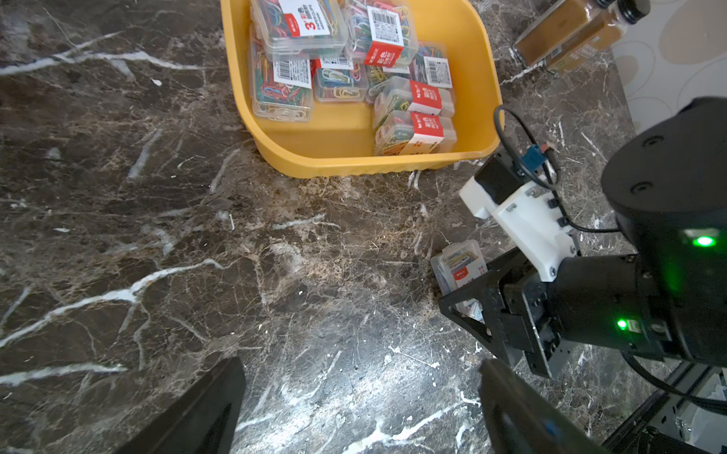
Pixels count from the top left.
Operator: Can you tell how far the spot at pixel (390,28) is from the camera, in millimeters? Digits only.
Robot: 227
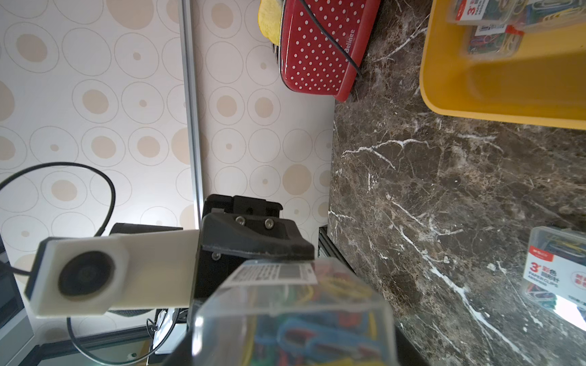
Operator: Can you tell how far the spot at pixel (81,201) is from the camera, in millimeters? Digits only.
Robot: 648
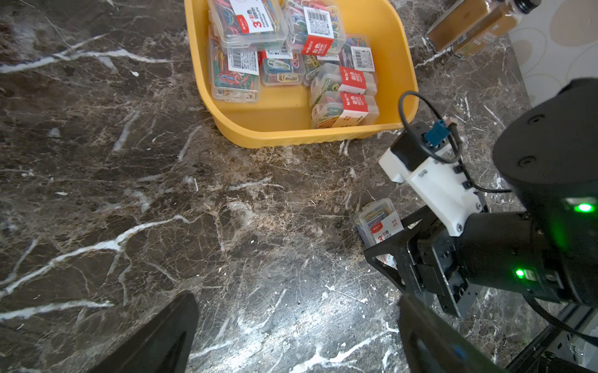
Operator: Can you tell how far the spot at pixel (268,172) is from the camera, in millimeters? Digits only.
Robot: 241
